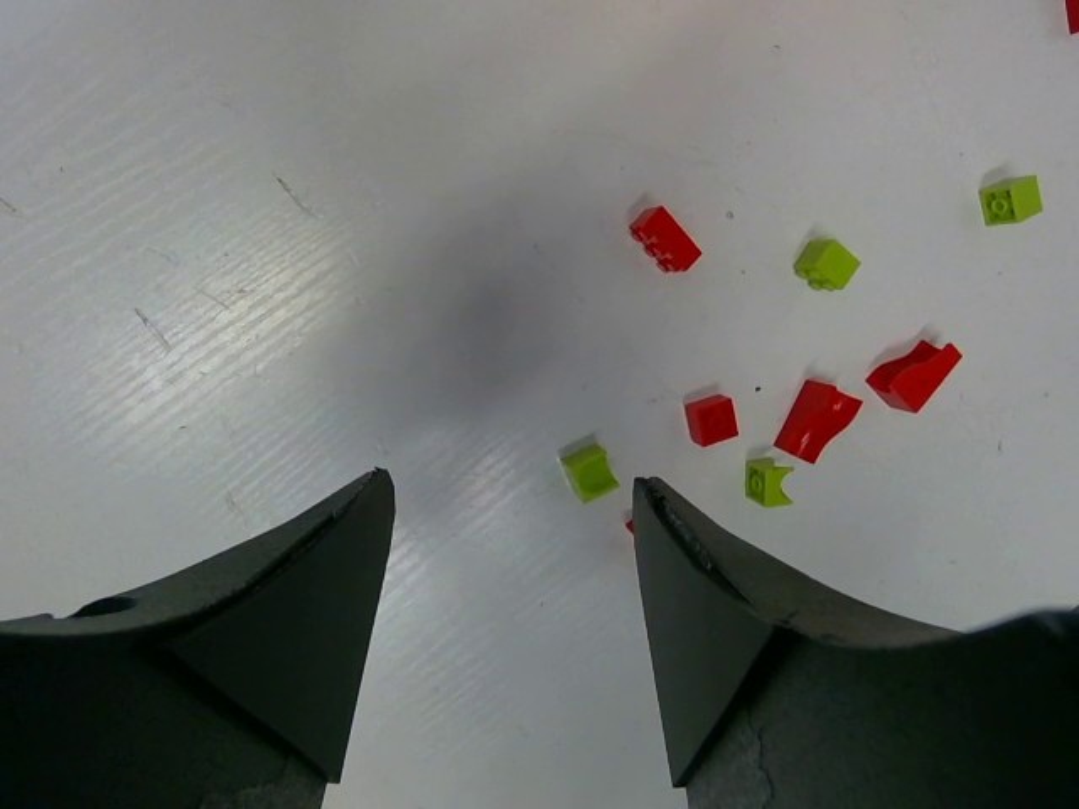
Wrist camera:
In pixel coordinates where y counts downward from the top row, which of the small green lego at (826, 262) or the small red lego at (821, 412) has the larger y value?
The small red lego.
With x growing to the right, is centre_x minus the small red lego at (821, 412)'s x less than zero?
Yes.
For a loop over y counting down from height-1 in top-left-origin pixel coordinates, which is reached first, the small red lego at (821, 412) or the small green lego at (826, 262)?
The small red lego.
